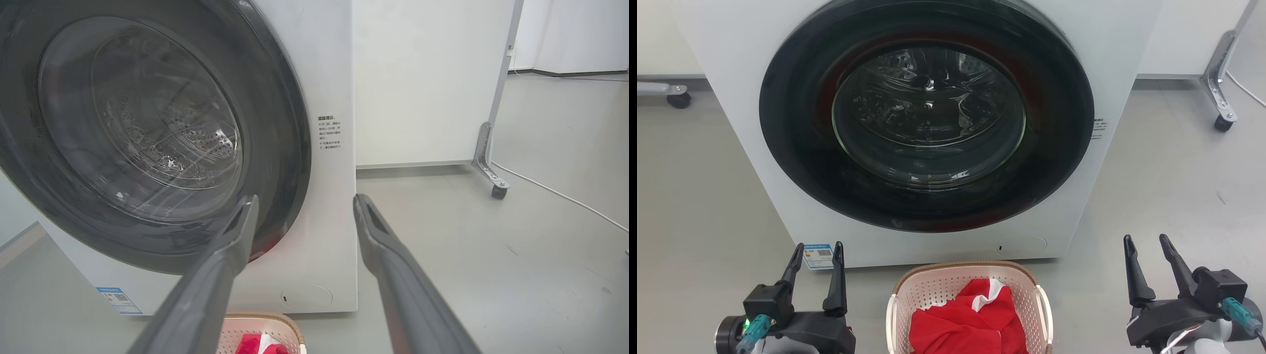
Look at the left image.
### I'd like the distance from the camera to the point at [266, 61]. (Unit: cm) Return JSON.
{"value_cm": 27.9}

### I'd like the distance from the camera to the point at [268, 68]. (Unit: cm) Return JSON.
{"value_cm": 28.3}

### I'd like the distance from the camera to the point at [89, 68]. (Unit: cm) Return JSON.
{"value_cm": 33.5}

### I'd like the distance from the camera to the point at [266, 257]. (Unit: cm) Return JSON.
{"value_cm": 47.9}

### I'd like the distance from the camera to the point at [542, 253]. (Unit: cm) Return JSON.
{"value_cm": 70.0}

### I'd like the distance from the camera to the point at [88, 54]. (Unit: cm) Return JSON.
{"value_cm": 31.9}

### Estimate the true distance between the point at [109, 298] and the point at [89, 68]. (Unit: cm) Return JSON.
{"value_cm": 53.1}

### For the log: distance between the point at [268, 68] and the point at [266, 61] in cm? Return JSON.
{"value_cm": 0.7}

